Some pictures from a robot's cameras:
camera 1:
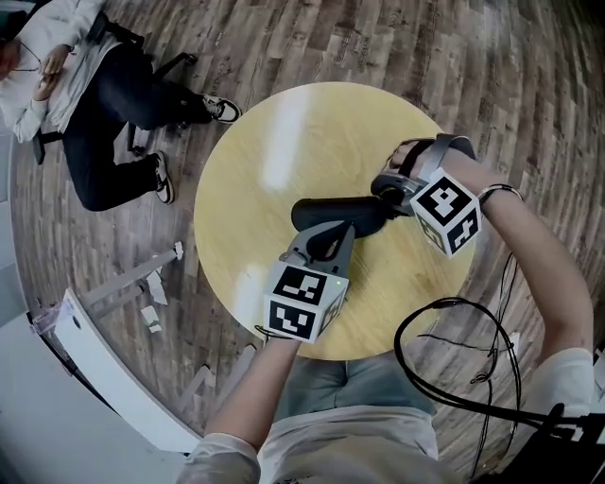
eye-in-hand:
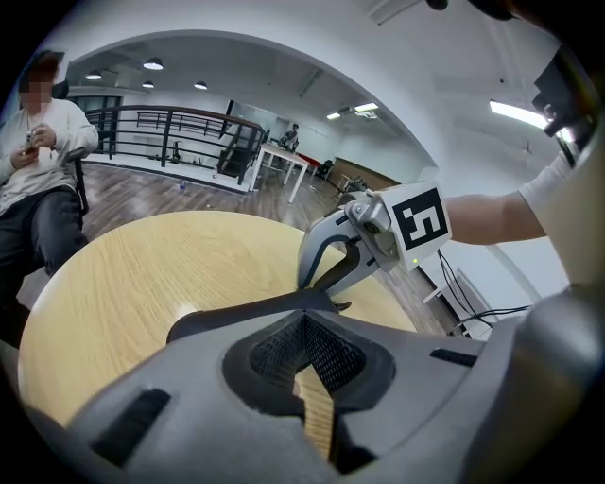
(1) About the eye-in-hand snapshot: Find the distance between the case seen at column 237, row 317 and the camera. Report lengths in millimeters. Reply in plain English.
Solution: That's 104 mm.
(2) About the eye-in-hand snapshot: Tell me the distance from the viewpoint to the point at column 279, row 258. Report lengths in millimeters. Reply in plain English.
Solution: The camera is 238 mm from the point at column 279, row 258.
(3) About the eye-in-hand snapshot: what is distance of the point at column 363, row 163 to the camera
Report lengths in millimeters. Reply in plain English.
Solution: Roughly 4493 mm.
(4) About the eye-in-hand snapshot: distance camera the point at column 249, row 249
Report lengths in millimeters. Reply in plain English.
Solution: Depth: 222 mm.
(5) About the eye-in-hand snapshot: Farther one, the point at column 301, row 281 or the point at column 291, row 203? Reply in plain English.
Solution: The point at column 291, row 203 is farther.
